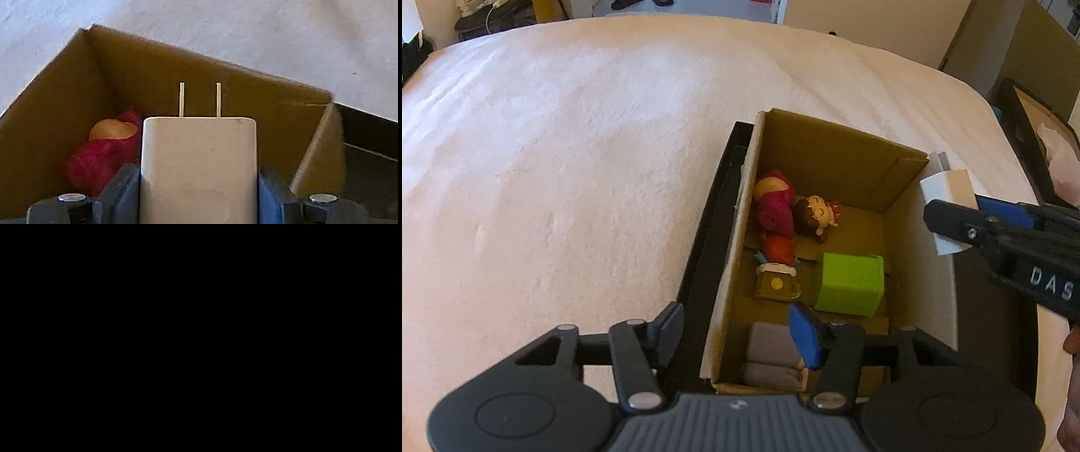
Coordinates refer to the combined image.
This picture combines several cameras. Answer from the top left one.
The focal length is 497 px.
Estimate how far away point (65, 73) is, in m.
0.278
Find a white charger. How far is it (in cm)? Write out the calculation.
Pixel: (200, 189)
Edge pixels: (140, 173), (258, 175)
Apparent size = √((258 - 140)² + (175 - 173)²) = 118 px
Actual size ≈ 3.1 cm
Depth = focal length × actual size / apparent size = 497 × 3.1 / 118 = 13.1 cm
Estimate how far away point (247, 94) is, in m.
0.248
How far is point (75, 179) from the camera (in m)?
0.279
